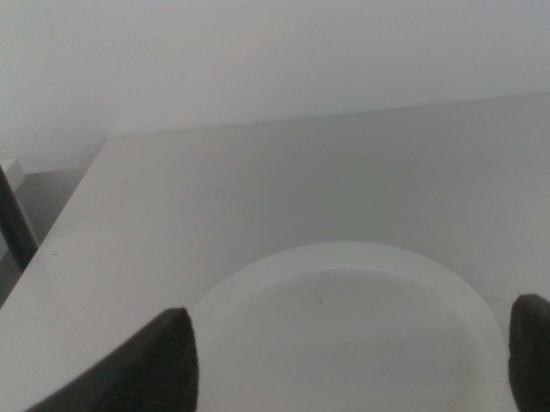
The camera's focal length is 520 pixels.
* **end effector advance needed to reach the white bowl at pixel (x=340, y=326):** 0.173 m
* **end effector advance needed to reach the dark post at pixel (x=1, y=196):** 0.277 m
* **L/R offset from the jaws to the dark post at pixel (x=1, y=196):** 0.264 m to the left
